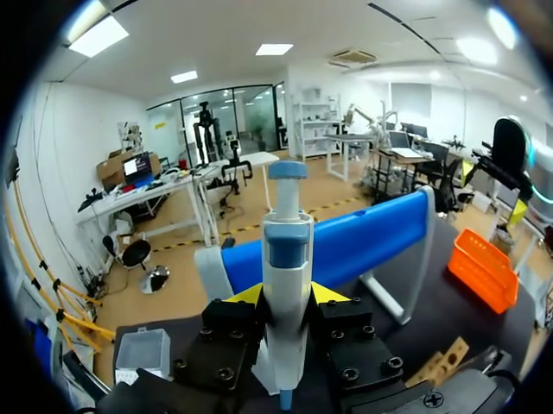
How far away does point column 305, row 147 sit from the point where this was shot?
4.26 m.
Estimate depth: point column 241, row 68.
3.36 m.
Point column 201, row 196: how much farther than point column 223, row 270?
1.40 m.
Estimate the real-world distance between point column 305, row 147 and point column 223, row 270.
4.52 m.
I'd like to know the distance between point column 428, row 315 and point column 213, row 115.
5.86 m.
